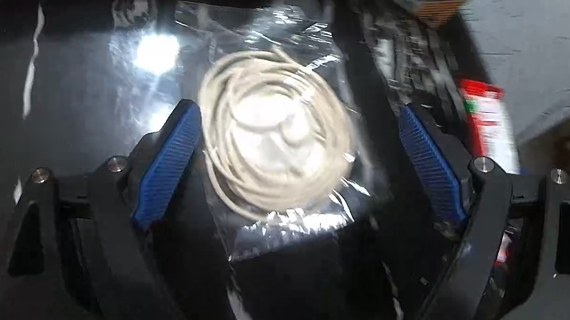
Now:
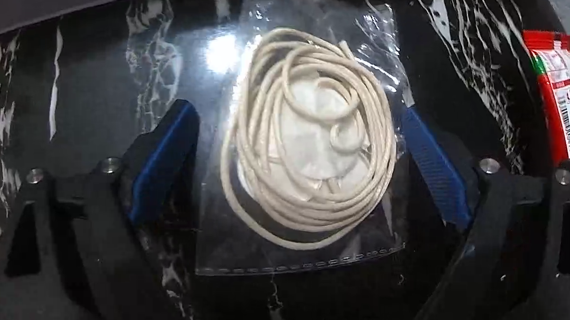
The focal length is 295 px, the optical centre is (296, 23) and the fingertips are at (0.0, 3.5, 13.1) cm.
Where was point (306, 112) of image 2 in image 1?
[277, 119]
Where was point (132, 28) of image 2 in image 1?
[117, 22]
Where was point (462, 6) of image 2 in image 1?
[403, 50]
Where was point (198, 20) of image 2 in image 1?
[180, 26]
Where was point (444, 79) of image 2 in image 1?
[378, 109]
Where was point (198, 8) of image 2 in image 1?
[180, 15]
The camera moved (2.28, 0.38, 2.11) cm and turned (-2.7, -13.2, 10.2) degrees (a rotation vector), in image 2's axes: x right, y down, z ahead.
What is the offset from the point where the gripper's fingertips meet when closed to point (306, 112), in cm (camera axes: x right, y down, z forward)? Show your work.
Same point in image 1: (277, 119)
Lens distortion: small
Corrected for the turn = (277, 119) rotated by (2.7, 13.2, -10.2) degrees = (361, 101)
Disparity in x = 361 - 306 = 55 px
Pixels from centre = 361 - 296 = 65 px
Depth = (focal length · move right - pixels from centre · move ahead) / disparity = (295 · 2.28 - 65 · 2.11) / 55 = (672.6 - 137.15) / 55 = 535.45 / 55 = 9.7 cm
Right of the camera = (x - centre x) · depth / focal length = (306 - 296) · 9.7 / 295 = 0.3 cm
Down from the camera = (y - centre y) · depth / focal length = (112 - 23) · 9.7 / 295 = 2.9 cm
From the fingertips = (right, down, depth) - fingertips = (0.3, 2.9, 9.7) - (0.0, 3.5, 13.1) = (0.3, -0.6, -3.4) cm
Between the fingers? maybe
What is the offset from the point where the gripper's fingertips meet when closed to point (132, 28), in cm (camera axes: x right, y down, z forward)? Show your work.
Same point in image 1: (117, 22)
Lens distortion: significant, but it mostly cancels in the depth
Corrected for the turn = (117, 22) rotated by (2.7, 13.2, -10.2) degrees = (201, 32)
Disparity in x = 201 - 132 = 69 px
Pixels from centre = 201 - 296 = -95 px
Depth = (focal length · move right - pixels from centre · move ahead) / disparity = (295 · 2.28 - (-95) · 2.11) / 69 = (672.6 - (-200.45)) / 69 = 873.05 / 69 = 12.7 cm
Right of the camera ≈ -8.0 cm
Down from the camera ≈ 0.3 cm
From the fingertips = (right, down, depth) - fingertips = (-8.0, 0.3, 12.7) - (0.0, 3.5, 13.1) = (-8.0, -3.2, -0.4) cm
Between the fingers? no
